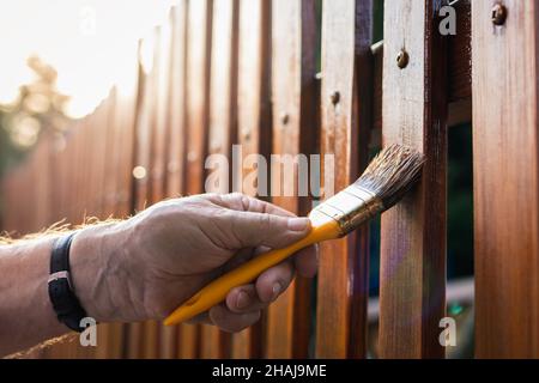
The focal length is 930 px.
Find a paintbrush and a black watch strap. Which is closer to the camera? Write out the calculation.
Paintbrush: at (325, 222), depth ≈ 58.8 cm
Black watch strap: at (64, 286), depth ≈ 67.1 cm
Depths: 58.8 < 67.1
Answer: paintbrush
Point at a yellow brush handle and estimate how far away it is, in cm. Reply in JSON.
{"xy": [247, 274], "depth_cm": 60.4}
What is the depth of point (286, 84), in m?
0.775
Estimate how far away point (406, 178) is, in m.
0.584
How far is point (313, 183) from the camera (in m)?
0.727
